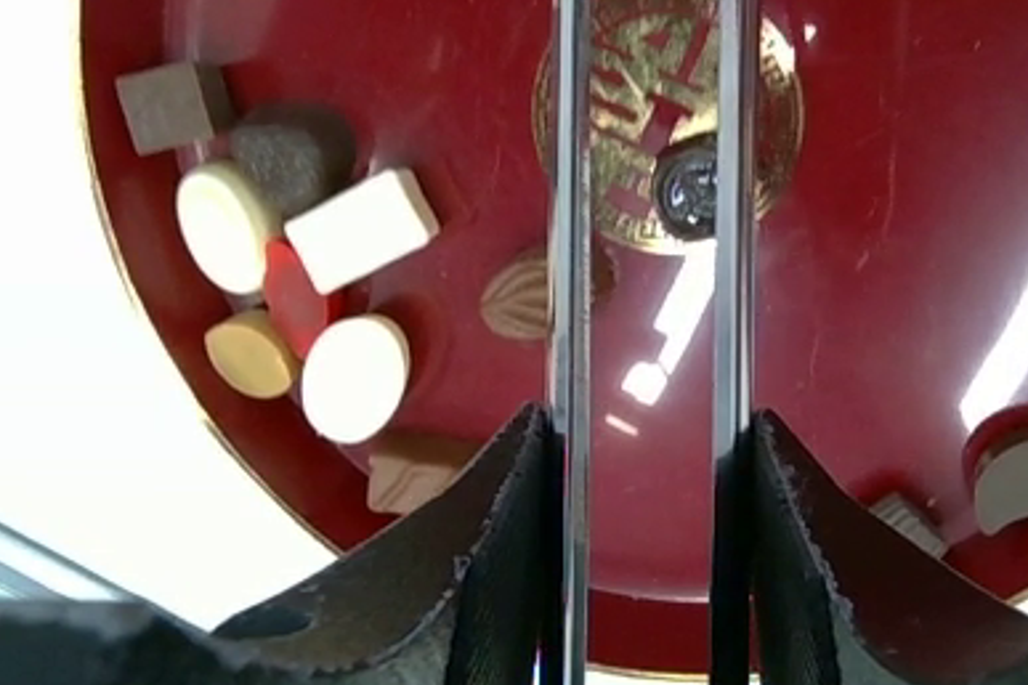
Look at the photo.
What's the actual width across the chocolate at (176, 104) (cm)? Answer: Around 2.7 centimetres
